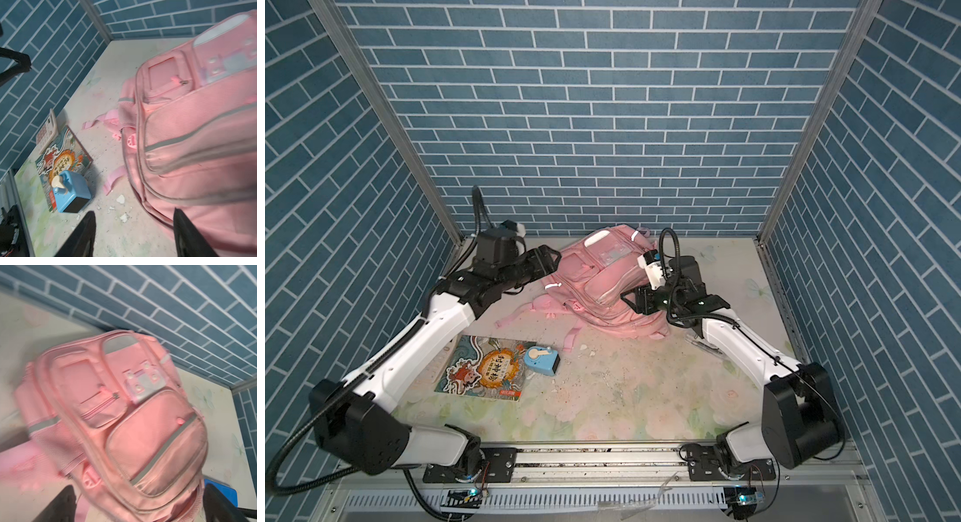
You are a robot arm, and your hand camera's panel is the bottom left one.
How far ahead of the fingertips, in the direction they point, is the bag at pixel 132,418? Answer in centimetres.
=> ~24.7 cm.
